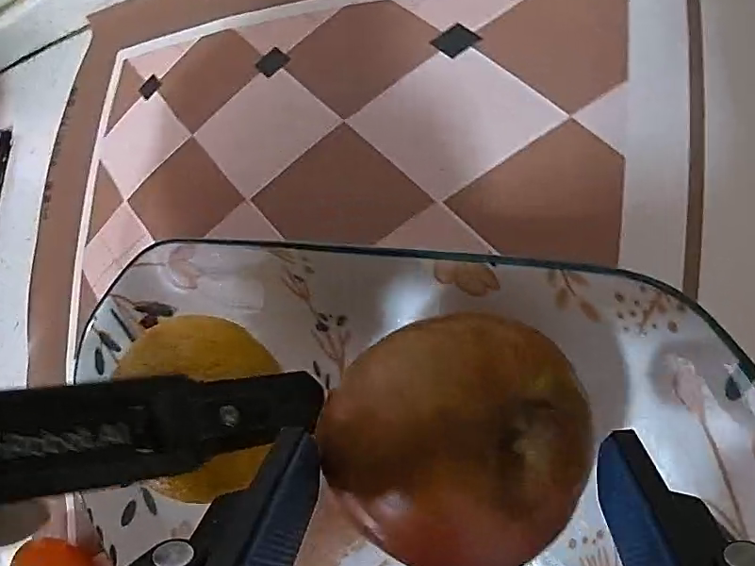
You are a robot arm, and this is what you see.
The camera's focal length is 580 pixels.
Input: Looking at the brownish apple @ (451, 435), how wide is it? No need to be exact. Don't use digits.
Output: six centimetres
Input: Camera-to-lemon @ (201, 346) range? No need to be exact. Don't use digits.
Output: sixteen centimetres
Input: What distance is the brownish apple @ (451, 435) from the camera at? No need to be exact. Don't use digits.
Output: eleven centimetres
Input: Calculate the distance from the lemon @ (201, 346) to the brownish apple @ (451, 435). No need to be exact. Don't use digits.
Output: nine centimetres
